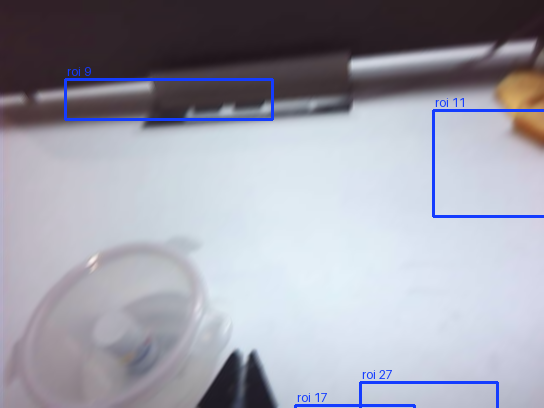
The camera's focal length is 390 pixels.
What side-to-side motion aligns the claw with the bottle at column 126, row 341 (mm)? I'd say 126 mm to the left.
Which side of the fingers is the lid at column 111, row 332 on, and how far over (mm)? I'd say 138 mm to the left.
